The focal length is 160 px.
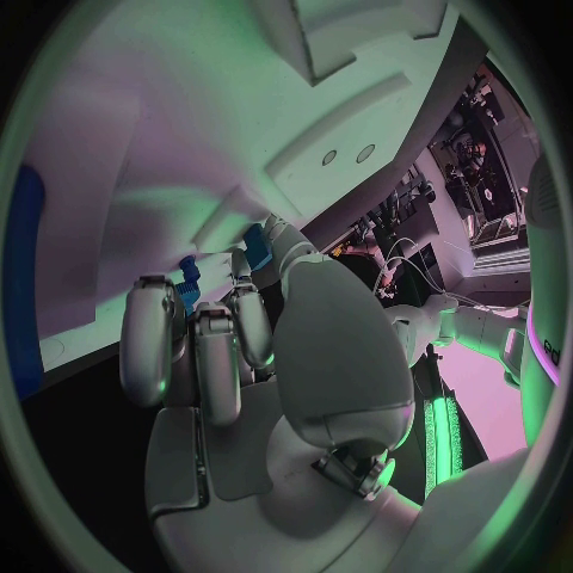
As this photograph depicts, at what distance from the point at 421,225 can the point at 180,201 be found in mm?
1566

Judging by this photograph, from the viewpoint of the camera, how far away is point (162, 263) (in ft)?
0.321

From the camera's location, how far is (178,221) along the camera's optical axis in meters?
0.079

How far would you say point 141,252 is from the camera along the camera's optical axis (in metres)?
0.074

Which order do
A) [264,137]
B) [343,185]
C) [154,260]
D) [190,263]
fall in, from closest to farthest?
[264,137] < [154,260] < [190,263] < [343,185]

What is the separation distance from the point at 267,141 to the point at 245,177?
0.073 feet

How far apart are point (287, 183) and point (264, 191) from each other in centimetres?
1.8

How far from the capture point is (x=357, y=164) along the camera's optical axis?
0.129 meters

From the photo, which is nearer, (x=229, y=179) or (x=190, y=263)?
(x=229, y=179)

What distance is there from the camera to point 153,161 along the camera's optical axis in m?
0.042

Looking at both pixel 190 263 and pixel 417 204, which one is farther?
pixel 417 204

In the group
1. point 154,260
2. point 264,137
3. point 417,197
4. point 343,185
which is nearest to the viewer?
point 264,137

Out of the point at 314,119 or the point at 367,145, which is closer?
the point at 314,119

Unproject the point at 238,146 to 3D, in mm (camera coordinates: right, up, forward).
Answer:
(-22, 54, 64)

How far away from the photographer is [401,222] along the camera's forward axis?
1.102 meters

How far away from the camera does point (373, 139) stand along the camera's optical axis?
0.330 feet

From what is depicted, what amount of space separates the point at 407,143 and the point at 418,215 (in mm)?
1287

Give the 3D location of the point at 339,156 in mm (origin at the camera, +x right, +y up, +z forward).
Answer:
(44, 80, 104)

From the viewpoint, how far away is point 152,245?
0.077 meters

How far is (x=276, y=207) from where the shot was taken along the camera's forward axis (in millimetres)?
137

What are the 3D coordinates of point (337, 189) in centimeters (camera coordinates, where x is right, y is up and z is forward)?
(6.2, 9.0, 16.6)

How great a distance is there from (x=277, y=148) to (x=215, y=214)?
51mm

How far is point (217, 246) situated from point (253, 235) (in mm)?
29
